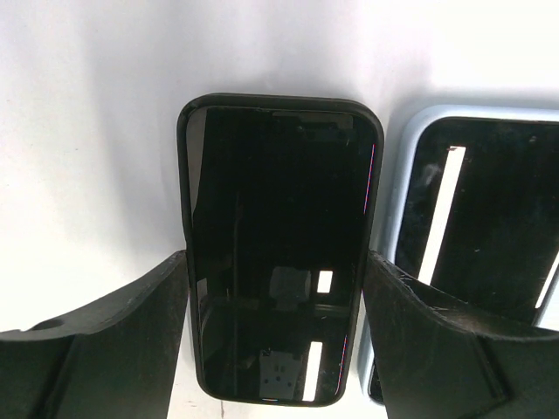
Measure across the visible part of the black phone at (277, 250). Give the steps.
Real span ≈ 7.3 cm
Edge pixels: (187, 246), (364, 254)
Apparent span = √((364 - 187)² + (254 - 246)²) = 177 px
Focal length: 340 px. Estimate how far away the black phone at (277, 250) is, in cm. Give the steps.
Distance = focal length · real span / apparent span = 340 · 7.3 / 177 = 14.0 cm
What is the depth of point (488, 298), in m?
0.148
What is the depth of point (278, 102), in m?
0.119
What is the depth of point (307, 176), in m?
0.128
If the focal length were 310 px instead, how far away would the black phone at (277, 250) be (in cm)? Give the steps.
Distance = focal length · real span / apparent span = 310 · 7.3 / 177 = 12.8 cm
